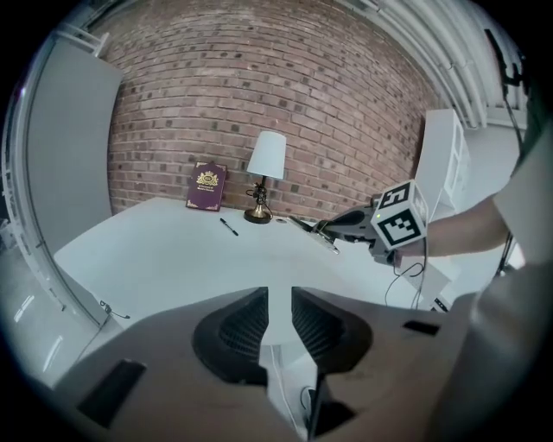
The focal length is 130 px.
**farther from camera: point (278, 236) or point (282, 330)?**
Point (278, 236)

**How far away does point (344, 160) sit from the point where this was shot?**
26.4 inches

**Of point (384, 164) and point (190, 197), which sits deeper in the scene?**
Point (384, 164)

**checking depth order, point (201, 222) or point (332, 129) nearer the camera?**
Point (201, 222)

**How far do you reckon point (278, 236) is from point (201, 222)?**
12.2 inches

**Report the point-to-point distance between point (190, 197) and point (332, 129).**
31.5 inches

